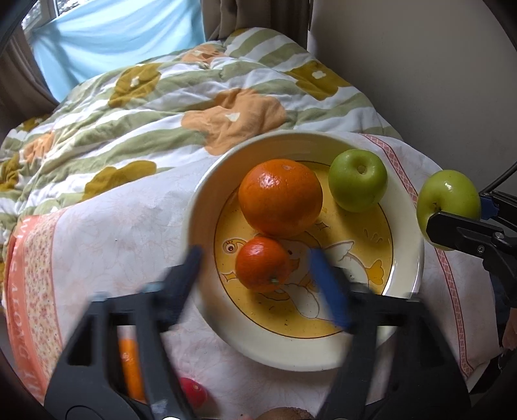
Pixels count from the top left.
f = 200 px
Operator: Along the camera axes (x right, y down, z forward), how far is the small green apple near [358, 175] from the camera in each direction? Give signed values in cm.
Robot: [7.6, -1.7, 13.7]
